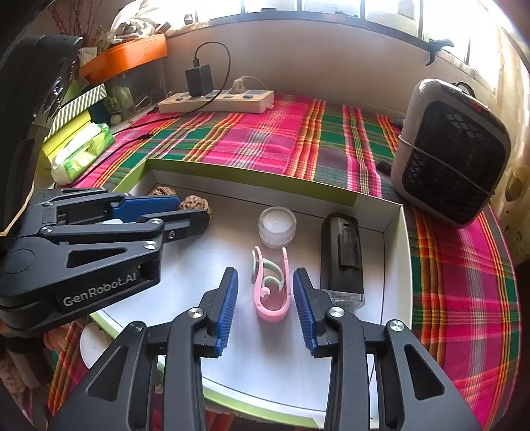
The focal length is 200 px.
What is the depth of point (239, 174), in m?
0.160
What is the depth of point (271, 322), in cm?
11.5
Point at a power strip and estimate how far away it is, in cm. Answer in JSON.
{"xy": [252, 100], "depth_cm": 30.3}
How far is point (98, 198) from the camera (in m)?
0.105
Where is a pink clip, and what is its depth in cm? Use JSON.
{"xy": [271, 301], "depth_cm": 11.5}
